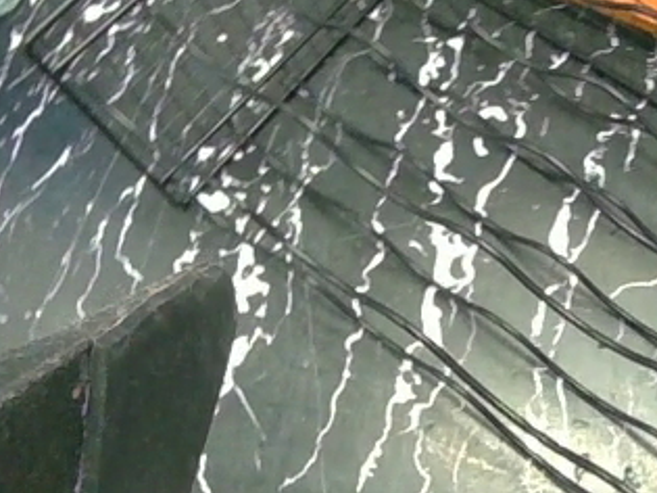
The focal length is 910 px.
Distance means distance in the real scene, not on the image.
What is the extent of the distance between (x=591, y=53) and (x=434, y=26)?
90 millimetres

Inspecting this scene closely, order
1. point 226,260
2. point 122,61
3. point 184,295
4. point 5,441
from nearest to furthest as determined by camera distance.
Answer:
1. point 5,441
2. point 184,295
3. point 226,260
4. point 122,61

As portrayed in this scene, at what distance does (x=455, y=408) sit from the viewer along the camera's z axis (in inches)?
16.77

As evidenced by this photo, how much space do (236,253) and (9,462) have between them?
39.0 centimetres

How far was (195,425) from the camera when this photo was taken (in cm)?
14.1

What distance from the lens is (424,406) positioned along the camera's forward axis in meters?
0.430

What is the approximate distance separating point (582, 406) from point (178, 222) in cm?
22.8

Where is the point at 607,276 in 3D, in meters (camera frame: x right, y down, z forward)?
(0.136, 0.016, 0.429)

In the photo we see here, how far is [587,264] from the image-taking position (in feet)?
1.424

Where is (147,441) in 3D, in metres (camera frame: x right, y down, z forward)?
(-0.022, 0.024, 0.123)

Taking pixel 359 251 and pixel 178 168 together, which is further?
pixel 178 168

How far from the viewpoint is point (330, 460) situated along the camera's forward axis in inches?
17.04

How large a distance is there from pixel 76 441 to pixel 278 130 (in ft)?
1.338

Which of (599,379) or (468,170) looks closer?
(599,379)

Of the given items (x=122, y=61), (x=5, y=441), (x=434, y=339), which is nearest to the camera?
(x=5, y=441)

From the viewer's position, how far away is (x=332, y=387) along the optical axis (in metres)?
0.445

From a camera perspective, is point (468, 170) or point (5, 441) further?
point (468, 170)

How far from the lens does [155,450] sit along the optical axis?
126 mm

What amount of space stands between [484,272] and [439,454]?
8.9cm

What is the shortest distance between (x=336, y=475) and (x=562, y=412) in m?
0.107

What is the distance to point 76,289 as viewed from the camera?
0.497 m

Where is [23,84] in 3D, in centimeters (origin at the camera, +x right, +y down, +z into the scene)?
(-16.8, -9.3, 55.3)

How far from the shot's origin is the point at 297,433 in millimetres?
441
